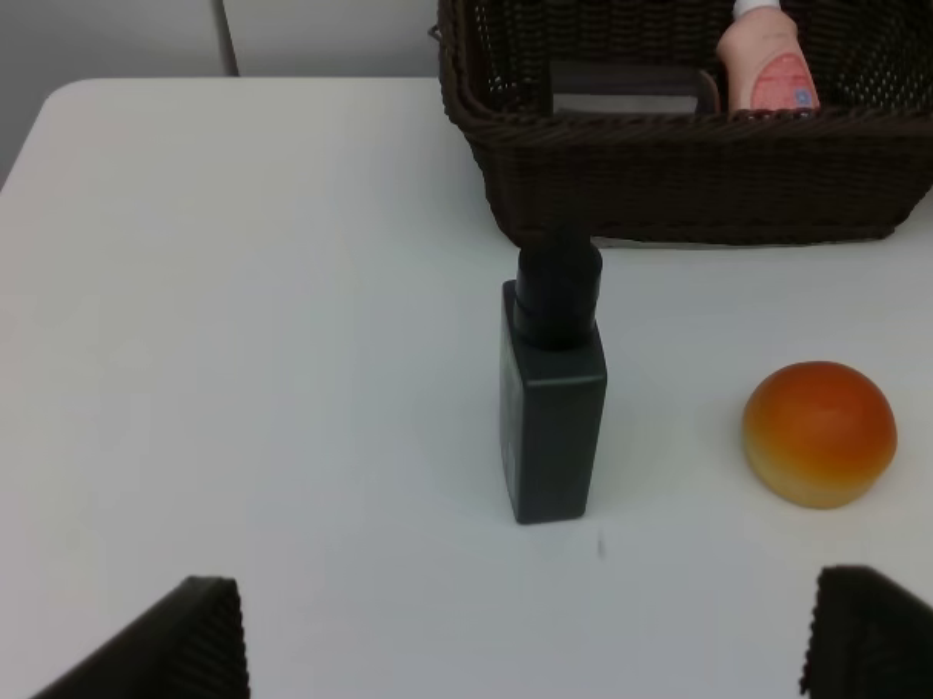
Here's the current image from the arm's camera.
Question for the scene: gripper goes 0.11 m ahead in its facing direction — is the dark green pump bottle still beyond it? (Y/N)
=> Y
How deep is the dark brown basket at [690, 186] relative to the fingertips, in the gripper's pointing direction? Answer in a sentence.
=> Counting only the direction the gripper points, the dark brown basket is ahead of the jaw tips by 0.392 m.
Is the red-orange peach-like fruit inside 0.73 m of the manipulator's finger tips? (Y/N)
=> Y
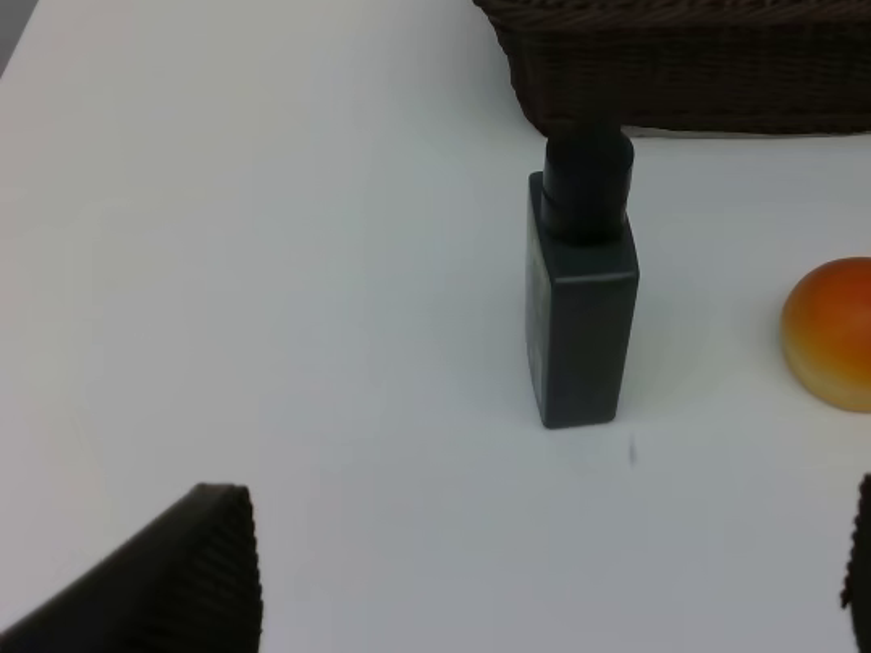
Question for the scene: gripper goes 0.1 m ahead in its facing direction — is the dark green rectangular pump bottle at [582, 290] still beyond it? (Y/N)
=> Y
